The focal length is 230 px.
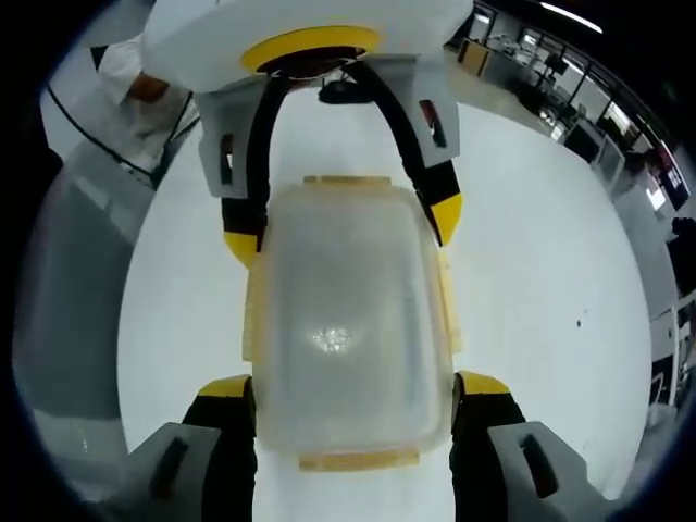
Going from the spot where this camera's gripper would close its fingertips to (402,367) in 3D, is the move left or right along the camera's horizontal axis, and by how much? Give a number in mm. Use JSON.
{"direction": "right", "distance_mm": 25}

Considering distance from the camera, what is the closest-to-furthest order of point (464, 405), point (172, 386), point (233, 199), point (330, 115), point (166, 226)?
point (464, 405) → point (233, 199) → point (172, 386) → point (166, 226) → point (330, 115)

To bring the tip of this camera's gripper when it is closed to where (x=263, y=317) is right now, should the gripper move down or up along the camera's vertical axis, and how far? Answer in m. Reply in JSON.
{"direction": "up", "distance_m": 0.020}

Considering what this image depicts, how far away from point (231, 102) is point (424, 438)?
22.3 cm

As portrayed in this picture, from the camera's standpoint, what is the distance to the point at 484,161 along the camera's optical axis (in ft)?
0.955

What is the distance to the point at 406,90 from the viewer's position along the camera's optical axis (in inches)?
2.91

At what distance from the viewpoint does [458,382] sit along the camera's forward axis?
9.7 centimetres

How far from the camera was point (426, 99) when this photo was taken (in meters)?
0.077

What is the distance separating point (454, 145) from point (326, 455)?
200 mm

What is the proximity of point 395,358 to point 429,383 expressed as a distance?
0.031 metres

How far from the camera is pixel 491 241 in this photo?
0.228 metres

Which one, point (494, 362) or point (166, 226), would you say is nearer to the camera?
point (494, 362)

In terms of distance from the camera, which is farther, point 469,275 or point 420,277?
point 469,275

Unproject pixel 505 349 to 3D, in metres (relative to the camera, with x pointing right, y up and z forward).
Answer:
(0.152, -0.081, 0.180)

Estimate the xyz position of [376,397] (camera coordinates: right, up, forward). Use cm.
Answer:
(1.7, -8.9, 14.0)

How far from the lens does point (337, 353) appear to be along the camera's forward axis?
0.500ft

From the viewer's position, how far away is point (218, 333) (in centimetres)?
17.2

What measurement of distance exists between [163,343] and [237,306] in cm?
9.6

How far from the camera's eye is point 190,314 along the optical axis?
0.176 m

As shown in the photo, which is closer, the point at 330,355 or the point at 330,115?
the point at 330,355

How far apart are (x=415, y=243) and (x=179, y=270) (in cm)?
23.3

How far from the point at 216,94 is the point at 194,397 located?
0.224m

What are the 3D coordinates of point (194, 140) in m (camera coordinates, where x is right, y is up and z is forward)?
(-0.270, 0.218, 0.281)

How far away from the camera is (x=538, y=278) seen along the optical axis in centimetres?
21.4

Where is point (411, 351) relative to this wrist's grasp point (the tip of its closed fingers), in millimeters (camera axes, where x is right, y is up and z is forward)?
(31, -4, 25)

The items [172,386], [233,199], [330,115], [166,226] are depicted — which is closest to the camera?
[233,199]

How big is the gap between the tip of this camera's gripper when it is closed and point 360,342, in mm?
29
